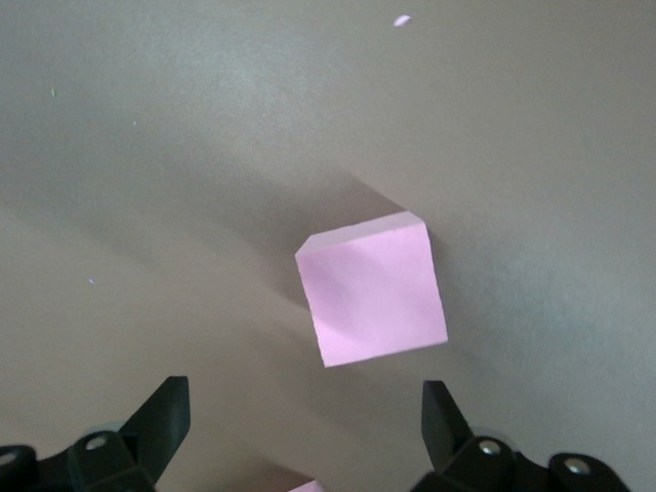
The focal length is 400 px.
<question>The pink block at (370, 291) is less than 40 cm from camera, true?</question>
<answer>yes</answer>
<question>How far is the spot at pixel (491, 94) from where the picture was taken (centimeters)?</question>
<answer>22.5 cm.</answer>
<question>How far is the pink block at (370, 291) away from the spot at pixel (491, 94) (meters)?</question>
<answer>That's roughly 0.135 m.</answer>
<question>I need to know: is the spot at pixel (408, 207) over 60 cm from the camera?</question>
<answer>no</answer>
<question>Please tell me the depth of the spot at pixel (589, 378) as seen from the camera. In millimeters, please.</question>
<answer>Estimated at 256 mm.</answer>
